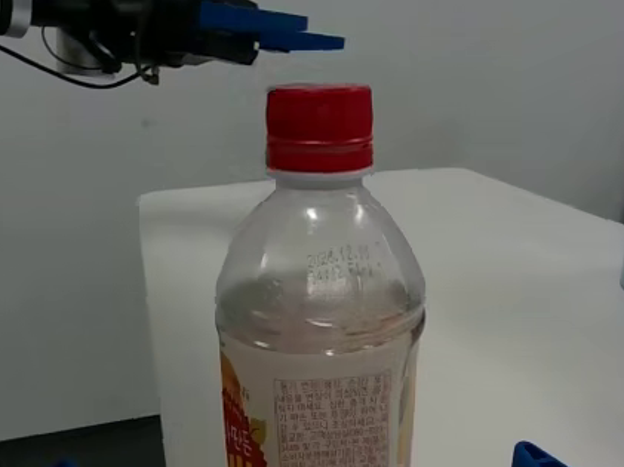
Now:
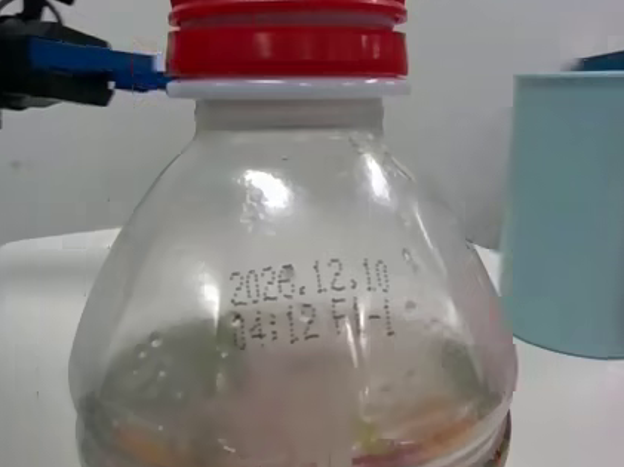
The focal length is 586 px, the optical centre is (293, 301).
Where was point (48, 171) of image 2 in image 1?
[174, 130]
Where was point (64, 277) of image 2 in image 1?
[199, 225]
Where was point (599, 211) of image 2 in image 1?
out of view
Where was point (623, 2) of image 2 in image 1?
out of view
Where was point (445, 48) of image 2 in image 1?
[575, 14]
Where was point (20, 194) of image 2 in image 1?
[148, 152]
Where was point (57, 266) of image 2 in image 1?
[191, 215]
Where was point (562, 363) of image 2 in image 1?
out of view
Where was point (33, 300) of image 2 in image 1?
[174, 242]
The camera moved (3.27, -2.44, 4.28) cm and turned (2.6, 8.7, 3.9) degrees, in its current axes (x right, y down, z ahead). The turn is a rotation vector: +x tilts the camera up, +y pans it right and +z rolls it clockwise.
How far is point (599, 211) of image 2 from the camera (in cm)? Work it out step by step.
Match in image 1: out of view, so can't triangulate
Depth by eye ~ 43.7 cm
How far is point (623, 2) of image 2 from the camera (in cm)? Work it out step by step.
Match in image 1: out of view, so can't triangulate
Depth by eye ~ 190.9 cm
